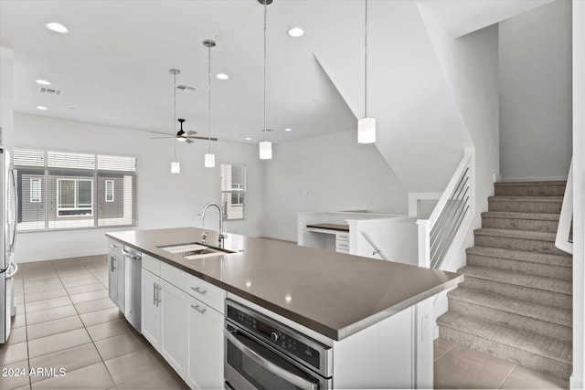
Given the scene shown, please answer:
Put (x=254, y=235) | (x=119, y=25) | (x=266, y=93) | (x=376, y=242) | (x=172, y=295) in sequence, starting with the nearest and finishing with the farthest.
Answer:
(x=172, y=295) < (x=119, y=25) < (x=376, y=242) < (x=266, y=93) < (x=254, y=235)

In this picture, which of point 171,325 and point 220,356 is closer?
point 220,356

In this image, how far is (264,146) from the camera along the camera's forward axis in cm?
296

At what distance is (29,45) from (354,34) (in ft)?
11.3

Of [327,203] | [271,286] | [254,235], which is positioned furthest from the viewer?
[254,235]

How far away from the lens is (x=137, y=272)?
2865 mm

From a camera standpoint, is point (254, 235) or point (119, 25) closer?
point (119, 25)

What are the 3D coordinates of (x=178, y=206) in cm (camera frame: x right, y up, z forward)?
(-295, -31, 813)

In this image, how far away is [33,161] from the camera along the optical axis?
6199 mm

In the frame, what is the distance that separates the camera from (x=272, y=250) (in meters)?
2.53

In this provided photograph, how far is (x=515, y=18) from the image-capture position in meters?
5.45

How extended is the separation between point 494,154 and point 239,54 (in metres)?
3.78

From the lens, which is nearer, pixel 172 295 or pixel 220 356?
pixel 220 356

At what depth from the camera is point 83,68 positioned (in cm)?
399

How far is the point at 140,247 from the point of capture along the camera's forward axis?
2729 mm

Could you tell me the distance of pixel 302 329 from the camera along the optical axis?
125 centimetres

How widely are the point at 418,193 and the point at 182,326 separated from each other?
429 cm

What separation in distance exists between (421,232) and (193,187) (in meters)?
6.57

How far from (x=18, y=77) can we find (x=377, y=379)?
18.1 ft

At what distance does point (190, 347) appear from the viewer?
78.0 inches

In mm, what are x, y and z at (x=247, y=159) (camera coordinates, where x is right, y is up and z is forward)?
(-1368, 1078, 9500)

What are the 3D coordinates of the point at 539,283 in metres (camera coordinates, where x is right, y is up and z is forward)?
(2.34, -0.84, 2.97)

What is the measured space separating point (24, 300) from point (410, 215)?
5620mm
